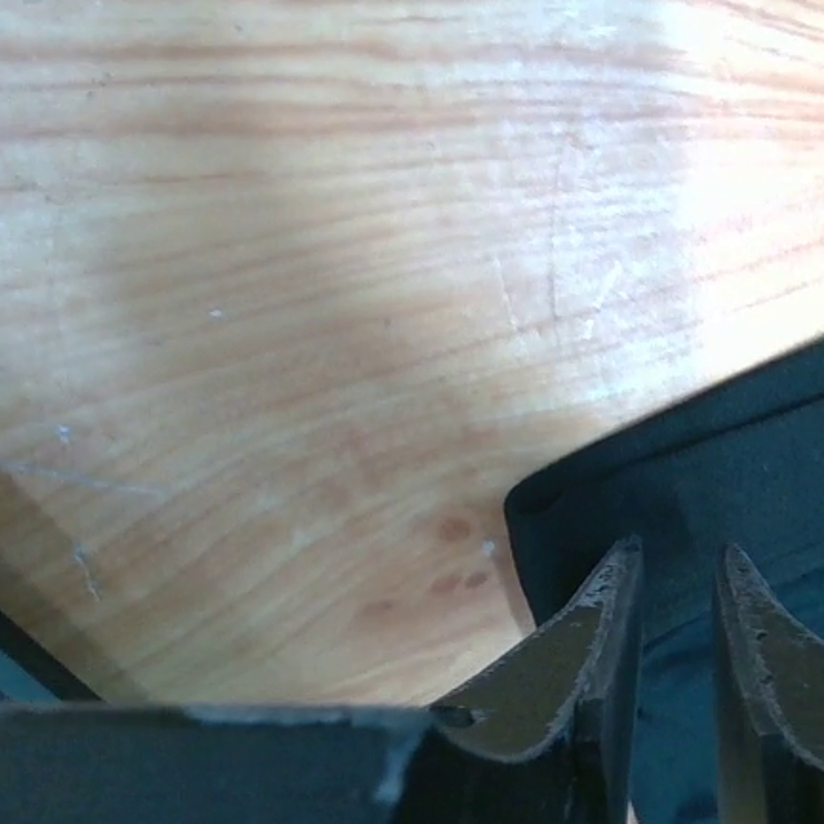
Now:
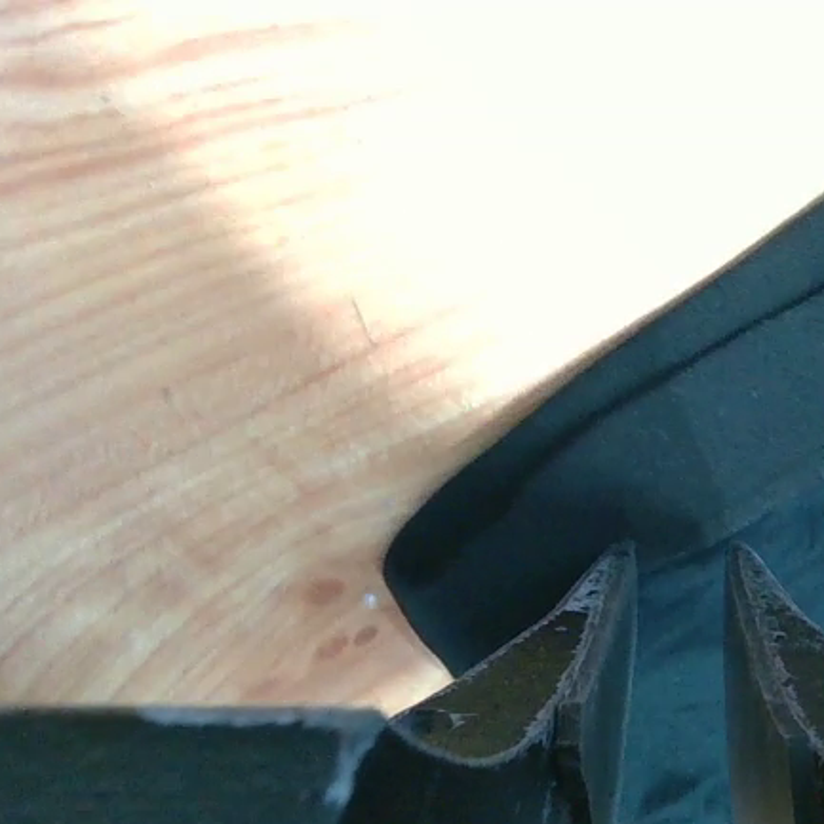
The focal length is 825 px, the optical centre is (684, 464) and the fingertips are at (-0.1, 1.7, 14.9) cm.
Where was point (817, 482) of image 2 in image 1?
out of view
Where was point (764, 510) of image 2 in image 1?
out of view
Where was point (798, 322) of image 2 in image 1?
out of view
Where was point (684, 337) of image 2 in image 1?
[799, 380]
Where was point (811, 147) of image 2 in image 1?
out of view
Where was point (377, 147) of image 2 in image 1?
[603, 156]
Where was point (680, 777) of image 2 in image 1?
[709, 795]
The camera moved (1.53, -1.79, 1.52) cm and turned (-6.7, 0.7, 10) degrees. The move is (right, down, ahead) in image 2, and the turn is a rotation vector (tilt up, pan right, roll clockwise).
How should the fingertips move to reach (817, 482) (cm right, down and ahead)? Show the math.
In image 1: out of view, so can't triangulate
Depth ≈ 15.8 cm
Right of the camera = (x − centre x) × depth / focal length = (817 − 684) × 15.8 / 825 = 2.5 cm
Down from the camera = (y − centre y) × depth / focal length = (482 − 464) × 15.8 / 825 = 0.3 cm
From the fingertips = (right, down, depth) − fingertips = (2.5, 0.3, 15.8) − (-0.1, 1.7, 14.9) = (2.6, -1.4, 0.9) cm
Would closing now pinch that exact spot? no
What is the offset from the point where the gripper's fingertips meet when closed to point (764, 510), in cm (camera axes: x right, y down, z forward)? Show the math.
In image 1: out of view, so can't triangulate
Depth ≈ 15.4 cm
Right of the camera = (x − centre x) × depth / focal length = (764 − 684) × 15.4 / 825 = 1.5 cm
Down from the camera = (y − centre y) × depth / focal length = (510 − 464) × 15.4 / 825 = 0.9 cm
From the fingertips = (right, down, depth) − fingertips = (1.5, 0.9, 15.4) − (-0.1, 1.7, 14.9) = (1.6, -0.8, 0.5) cm
Would closing now pinch that exact spot? maybe
